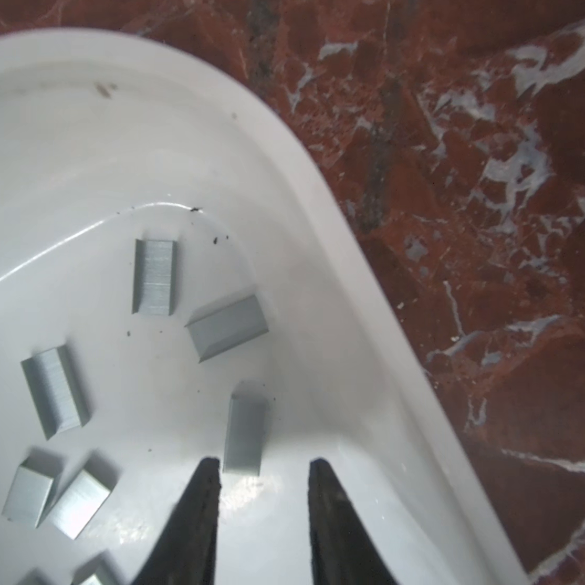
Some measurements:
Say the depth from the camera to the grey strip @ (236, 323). Close to 12.2 cm.
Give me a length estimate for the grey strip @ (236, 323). Probably 2.6 cm.
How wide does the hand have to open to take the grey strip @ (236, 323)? About 1.3 cm.
